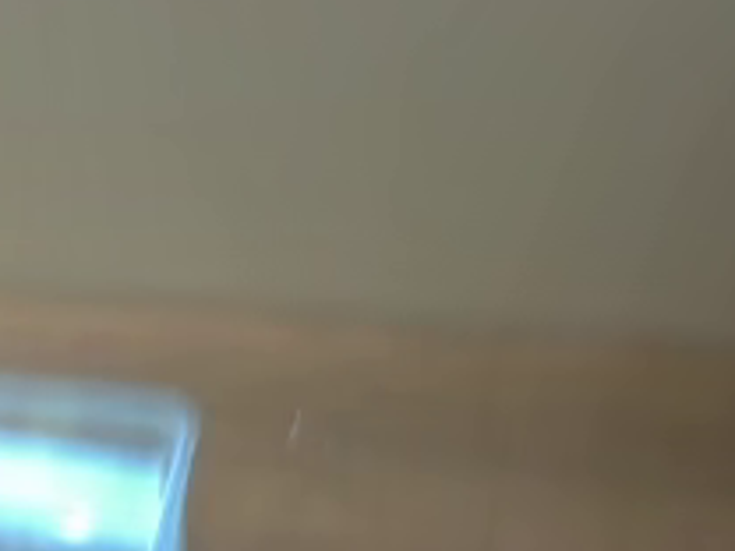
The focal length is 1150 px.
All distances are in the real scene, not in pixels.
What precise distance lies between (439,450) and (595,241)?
0.154 meters

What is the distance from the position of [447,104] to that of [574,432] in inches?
7.55

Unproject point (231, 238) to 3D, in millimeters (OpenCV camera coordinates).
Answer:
(-85, -23, 698)

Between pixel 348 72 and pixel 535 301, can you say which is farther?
pixel 535 301

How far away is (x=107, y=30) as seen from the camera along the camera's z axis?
2.037 feet

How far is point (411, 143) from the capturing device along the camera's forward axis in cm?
64.9

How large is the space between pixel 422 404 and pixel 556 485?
3.52 inches

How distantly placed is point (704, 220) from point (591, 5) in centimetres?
14.6

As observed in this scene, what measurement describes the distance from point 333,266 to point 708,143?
0.724 feet

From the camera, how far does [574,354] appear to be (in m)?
0.704

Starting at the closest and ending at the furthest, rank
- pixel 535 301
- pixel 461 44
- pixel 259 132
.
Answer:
pixel 461 44, pixel 259 132, pixel 535 301

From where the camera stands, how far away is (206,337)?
69.8 cm

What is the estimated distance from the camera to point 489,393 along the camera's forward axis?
66.8cm

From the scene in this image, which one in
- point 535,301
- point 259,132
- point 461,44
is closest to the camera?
point 461,44

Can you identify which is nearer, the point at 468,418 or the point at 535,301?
the point at 468,418

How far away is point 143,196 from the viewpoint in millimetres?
684

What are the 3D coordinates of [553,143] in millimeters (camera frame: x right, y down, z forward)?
(98, -72, 644)

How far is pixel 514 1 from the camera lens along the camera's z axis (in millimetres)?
598

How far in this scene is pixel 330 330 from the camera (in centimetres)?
71.1

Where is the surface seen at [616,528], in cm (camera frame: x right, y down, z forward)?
(12.1, 12.5, 58.9)

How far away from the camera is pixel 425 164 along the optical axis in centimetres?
65.9

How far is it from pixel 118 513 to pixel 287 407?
14.4 cm

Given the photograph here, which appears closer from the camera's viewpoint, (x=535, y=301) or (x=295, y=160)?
(x=295, y=160)
